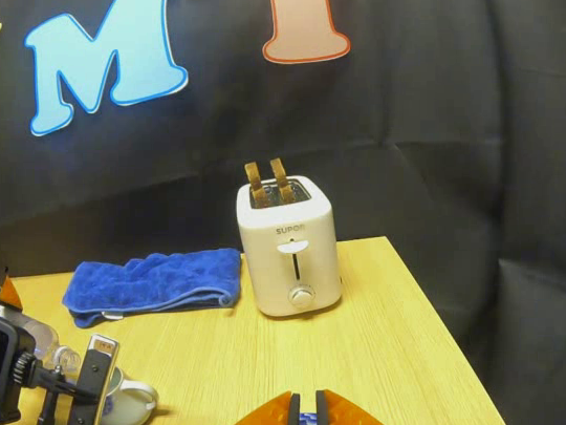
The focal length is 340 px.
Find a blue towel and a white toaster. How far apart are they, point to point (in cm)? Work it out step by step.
Blue towel: at (183, 280), depth ≈ 51.5 cm
White toaster: at (286, 230), depth ≈ 39.6 cm
Offset in the image plane ≈ 19.2 cm
Depth offset = 51.5 - 39.6 = 11.9 cm
Distance = √(offset in the image plane² + depth offset²) = √(19.2² + 11.9²) = 22.6 cm
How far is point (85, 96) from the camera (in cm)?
46.7
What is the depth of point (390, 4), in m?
0.450
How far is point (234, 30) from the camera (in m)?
0.457
